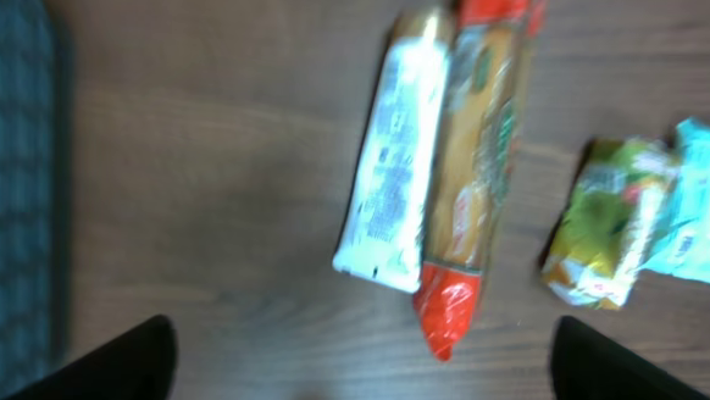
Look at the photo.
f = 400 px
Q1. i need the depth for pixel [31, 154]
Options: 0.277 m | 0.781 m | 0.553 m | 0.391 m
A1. 0.277 m

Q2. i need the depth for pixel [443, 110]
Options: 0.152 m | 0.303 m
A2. 0.303 m

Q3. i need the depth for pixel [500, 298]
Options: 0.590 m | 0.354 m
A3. 0.354 m

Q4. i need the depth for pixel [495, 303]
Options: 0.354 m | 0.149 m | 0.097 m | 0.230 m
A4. 0.354 m

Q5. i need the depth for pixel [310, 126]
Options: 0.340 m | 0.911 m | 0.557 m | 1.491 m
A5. 0.340 m

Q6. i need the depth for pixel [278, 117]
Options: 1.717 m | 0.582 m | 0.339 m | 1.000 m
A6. 0.339 m

